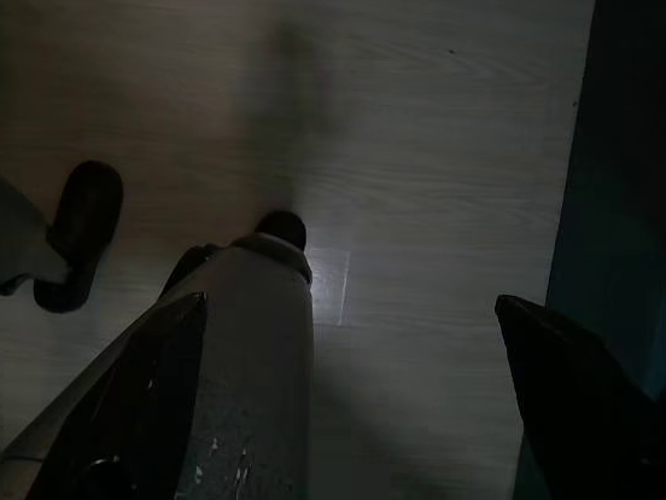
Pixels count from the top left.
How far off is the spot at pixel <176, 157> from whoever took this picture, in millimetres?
587
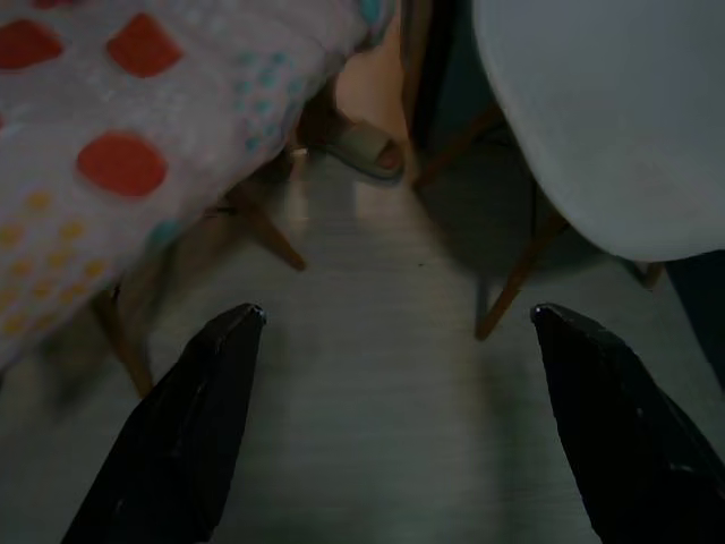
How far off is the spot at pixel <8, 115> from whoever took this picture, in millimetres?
341
